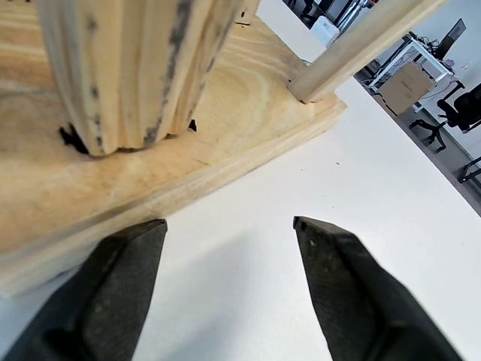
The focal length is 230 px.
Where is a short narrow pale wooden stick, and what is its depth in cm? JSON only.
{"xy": [391, 18], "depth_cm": 14.1}
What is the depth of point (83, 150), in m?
0.084
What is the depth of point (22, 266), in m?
0.070
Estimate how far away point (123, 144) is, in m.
0.085
